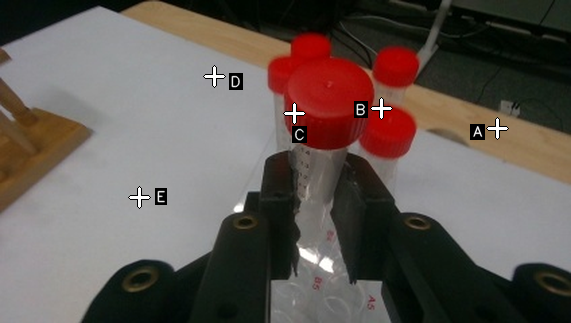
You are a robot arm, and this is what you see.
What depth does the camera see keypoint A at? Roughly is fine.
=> 32cm
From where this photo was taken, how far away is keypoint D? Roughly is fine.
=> 35cm
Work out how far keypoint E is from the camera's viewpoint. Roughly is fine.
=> 24cm
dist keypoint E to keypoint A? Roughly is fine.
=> 37cm
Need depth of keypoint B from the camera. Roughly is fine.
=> 12cm
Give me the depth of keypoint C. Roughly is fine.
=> 6cm
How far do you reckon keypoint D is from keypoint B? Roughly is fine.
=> 28cm
